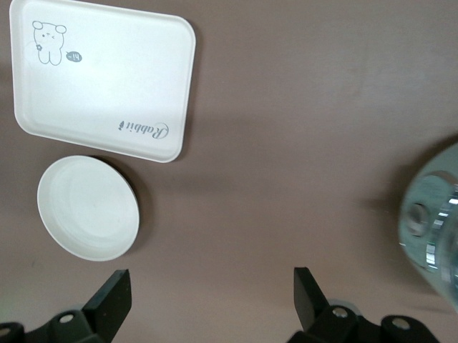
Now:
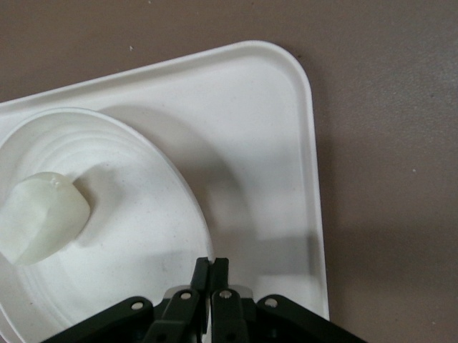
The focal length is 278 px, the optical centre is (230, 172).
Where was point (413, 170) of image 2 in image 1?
[223, 80]
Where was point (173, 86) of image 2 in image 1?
[145, 20]
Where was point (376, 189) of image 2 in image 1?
[211, 84]
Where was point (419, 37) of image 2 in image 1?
[235, 34]
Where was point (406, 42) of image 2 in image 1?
[231, 34]
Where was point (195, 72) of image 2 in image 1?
[156, 17]
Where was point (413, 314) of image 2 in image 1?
[213, 131]
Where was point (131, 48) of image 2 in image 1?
out of view
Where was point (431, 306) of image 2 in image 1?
[218, 128]
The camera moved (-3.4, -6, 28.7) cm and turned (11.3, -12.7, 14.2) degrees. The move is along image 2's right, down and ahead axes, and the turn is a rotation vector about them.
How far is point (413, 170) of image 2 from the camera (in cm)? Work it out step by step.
In image 1: (223, 80)
Lens distortion: small
Corrected for the turn = (223, 80) rotated by (-11.3, 12.7, -14.2) degrees = (269, 134)
Parallax in x = 269 - 413 = -144 px
Pixels from centre = 269 - 230 = 39 px
Depth = (focal length · move right - pixels from centre · move ahead) / parallax = (278 · (-3.4) - 39 · 28.7) / (-144) = (-945.2 - 1119.3) / (-144) = -2064.5 / (-144) = 14.3 cm
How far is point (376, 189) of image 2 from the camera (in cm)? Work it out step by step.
In image 1: (211, 84)
Lens distortion: small
Corrected for the turn = (211, 84) rotated by (-11.3, 12.7, -14.2) degrees = (258, 141)
Parallax in x = 258 - 376 = -118 px
Pixels from centre = 258 - 230 = 28 px
Depth = (focal length · move right - pixels from centre · move ahead) / parallax = (278 · (-3.4) - 28 · 28.7) / (-118) = (-945.2 - 803.6) / (-118) = -1748.8 / (-118) = 14.8 cm
